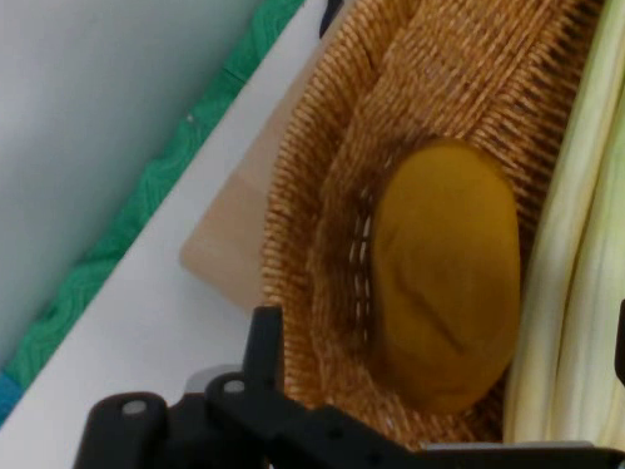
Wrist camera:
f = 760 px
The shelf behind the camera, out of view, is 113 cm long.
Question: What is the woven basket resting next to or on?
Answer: The woven basket is over a light brown board on a white surface.

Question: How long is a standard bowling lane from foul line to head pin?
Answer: It is 60 feet, or about 18.3 metres, long.

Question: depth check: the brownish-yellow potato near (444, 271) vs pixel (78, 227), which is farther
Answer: Pixel (78, 227).

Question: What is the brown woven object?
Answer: A wicker-style basket

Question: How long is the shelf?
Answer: 113 cm

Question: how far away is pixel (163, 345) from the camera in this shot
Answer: 35 centimetres.

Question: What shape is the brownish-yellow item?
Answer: A rounded oval

